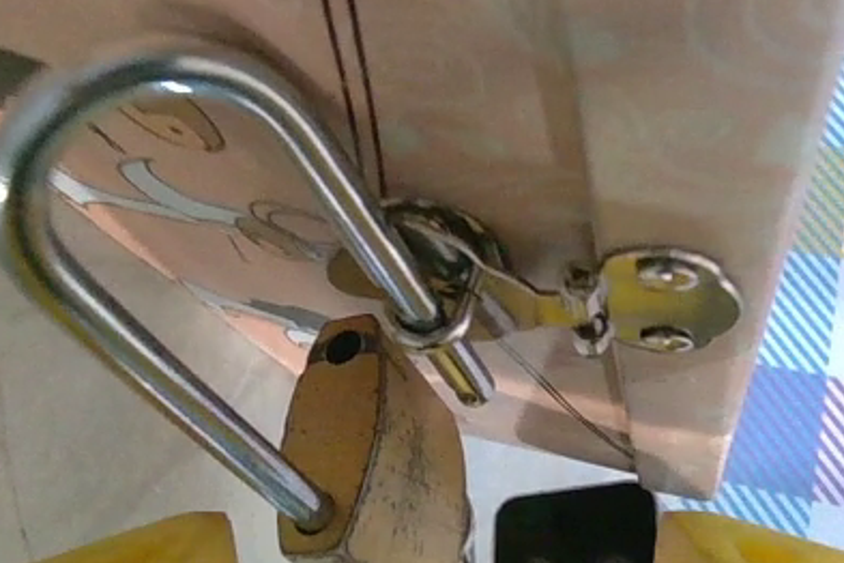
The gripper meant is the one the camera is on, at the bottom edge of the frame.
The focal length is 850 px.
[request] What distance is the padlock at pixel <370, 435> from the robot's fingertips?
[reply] Approx. 1.6 centimetres.
